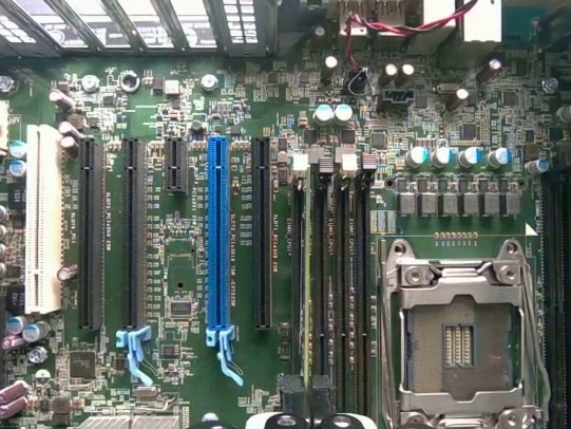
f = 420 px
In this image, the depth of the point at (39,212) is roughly nineteen centimetres.
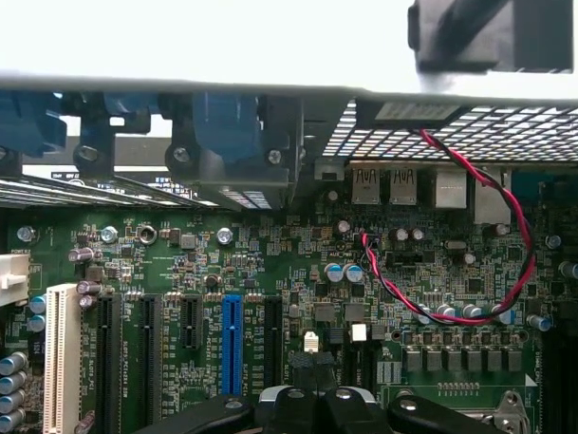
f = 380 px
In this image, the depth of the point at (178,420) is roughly nine centimetres.
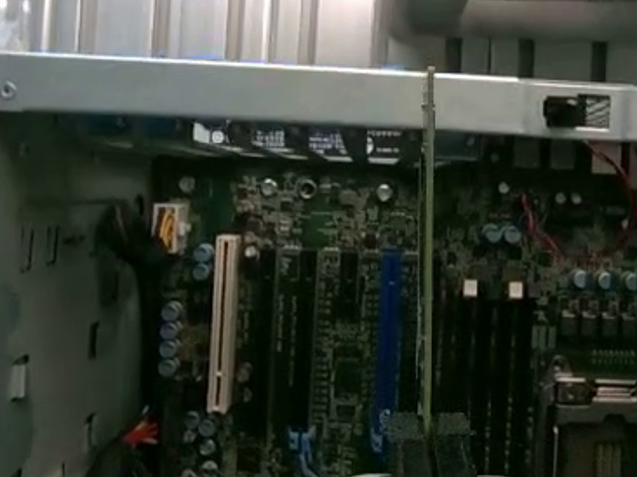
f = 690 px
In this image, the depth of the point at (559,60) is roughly thirty-five centimetres.
